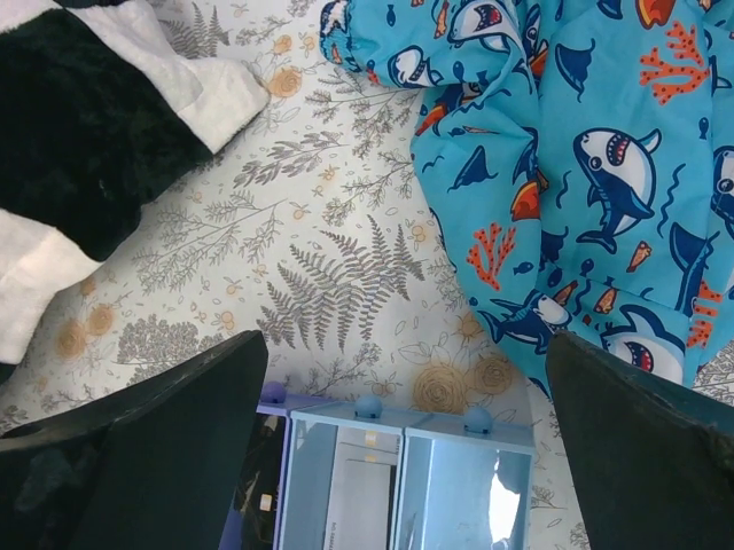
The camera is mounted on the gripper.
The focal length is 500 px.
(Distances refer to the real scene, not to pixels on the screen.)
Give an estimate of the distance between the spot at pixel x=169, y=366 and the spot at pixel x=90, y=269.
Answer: 10.3 centimetres.
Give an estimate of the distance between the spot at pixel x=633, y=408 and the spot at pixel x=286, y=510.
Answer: 27.5 centimetres.
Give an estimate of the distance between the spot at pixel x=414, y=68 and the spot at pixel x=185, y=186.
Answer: 25.0 centimetres.
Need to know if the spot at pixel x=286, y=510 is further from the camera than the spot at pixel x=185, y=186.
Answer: No.
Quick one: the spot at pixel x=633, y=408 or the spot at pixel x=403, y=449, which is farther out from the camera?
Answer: The spot at pixel x=403, y=449.
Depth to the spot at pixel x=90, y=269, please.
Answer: 42.3 centimetres.
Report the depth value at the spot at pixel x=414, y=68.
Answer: 33.7 centimetres.
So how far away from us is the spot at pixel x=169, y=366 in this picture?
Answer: 45.1 centimetres.
